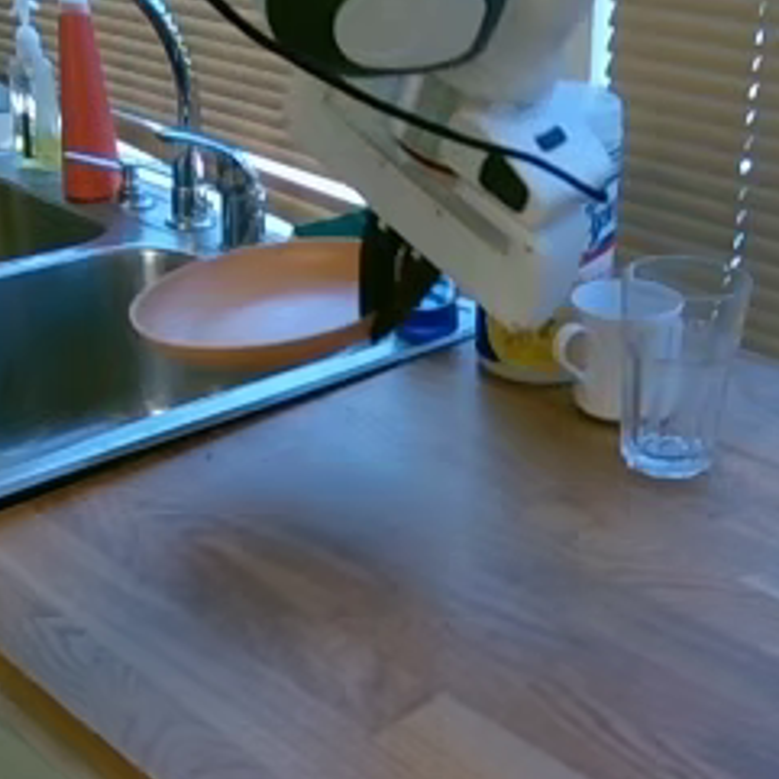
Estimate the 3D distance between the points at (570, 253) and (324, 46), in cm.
18.7
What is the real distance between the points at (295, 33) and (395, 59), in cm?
4.5
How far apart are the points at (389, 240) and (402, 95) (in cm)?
11.8
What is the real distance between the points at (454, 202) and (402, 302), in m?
0.10
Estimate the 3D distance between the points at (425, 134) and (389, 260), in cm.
12.0
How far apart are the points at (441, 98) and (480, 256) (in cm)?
9.6
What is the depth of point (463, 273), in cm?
71.1
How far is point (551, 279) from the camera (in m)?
0.68
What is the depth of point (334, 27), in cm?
53.7
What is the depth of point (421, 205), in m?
0.71
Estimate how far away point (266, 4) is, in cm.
54.1
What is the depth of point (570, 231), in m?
0.67
